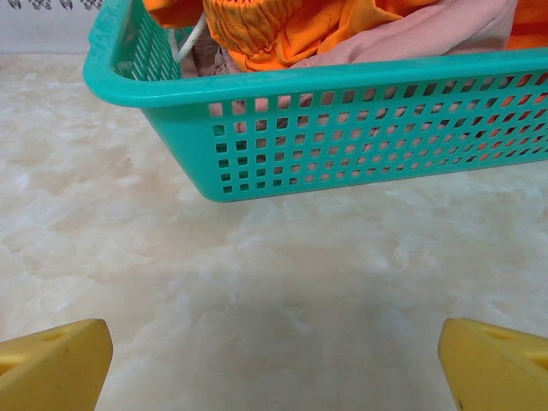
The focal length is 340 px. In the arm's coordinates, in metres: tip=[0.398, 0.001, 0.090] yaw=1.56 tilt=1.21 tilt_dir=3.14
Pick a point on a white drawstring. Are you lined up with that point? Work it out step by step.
White drawstring: at (190, 41)
Where the gripper would land if lowered vertically: (278, 408)
Error right in the picture ≈ -0.054 m
Error up in the picture ≈ 0.192 m
Picture right, in the arm's axes = (cos(yaw), sin(yaw)) = (cos(1.56), sin(1.56)) = (0.011, 1.000)
Picture up, in the arm's axes = (-sin(yaw), cos(yaw)) = (-1.000, 0.011)
Move = error right · picture right + error up · picture up = -0.054 · (0.011, 1.000) + 0.192 · (-1.000, 0.011) = (-0.193, -0.052) m
Target = tip + move = (0.398, 0.001) + (-0.193, -0.052) = (0.205, -0.051) m
Length of the move = √((-0.193)² + (-0.052)²) = 0.200 m
Lined up (within 0.02 m)? 0.200 ≥ 0.02, so no
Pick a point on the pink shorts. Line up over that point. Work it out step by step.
Pink shorts: at (428, 33)
Where the gripper would land if lowered vertically: (278, 408)
Error right in the picture ≈ 0.072 m
Error up in the picture ≈ 0.125 m
Picture right, in the arm's axes = (cos(yaw), sin(yaw)) = (cos(1.56), sin(1.56)) = (0.011, 1.000)
Picture up, in the arm's axes = (-sin(yaw), cos(yaw)) = (-1.000, 0.011)
Move = error right · picture right + error up · picture up = 0.072 · (0.011, 1.000) + 0.125 · (-1.000, 0.011) = (-0.124, 0.073) m
Target = tip + move = (0.398, 0.001) + (-0.124, 0.073) = (0.274, 0.074) m
Length of the move = √((-0.124)² + 0.073²) = 0.144 m
Lined up already (within 0.02 m)? 0.144 ≥ 0.02, so no
